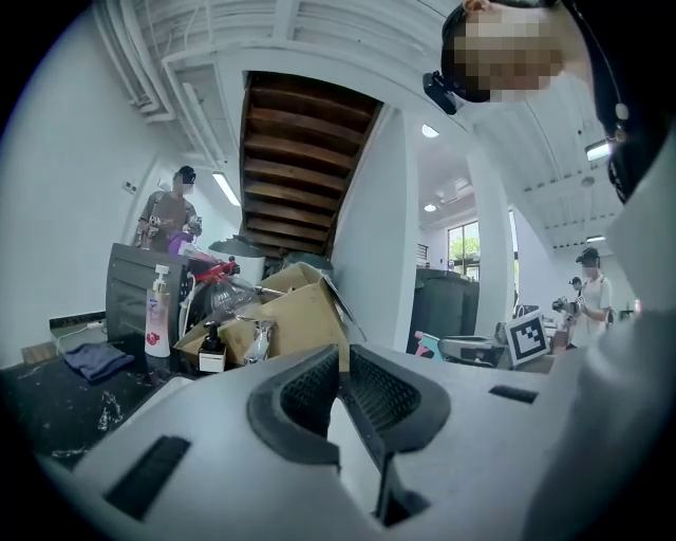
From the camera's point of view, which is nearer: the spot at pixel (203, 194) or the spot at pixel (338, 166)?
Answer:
spot at pixel (338, 166)
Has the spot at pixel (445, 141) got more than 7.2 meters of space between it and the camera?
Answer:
nope
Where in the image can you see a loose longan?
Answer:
no loose longan in view
